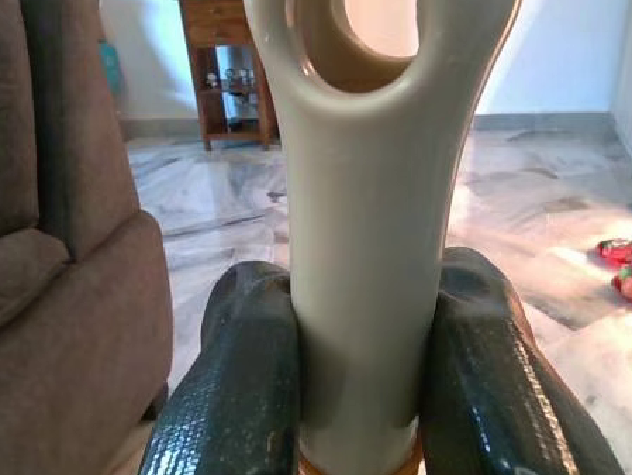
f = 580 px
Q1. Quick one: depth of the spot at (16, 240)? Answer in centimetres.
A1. 80.0cm

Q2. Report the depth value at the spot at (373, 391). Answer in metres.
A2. 0.082m

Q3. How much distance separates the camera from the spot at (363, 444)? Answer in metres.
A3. 0.088m

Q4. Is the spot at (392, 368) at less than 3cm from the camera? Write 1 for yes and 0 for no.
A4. 0

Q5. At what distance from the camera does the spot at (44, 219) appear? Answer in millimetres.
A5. 840mm

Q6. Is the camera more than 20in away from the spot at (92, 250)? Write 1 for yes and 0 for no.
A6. 1

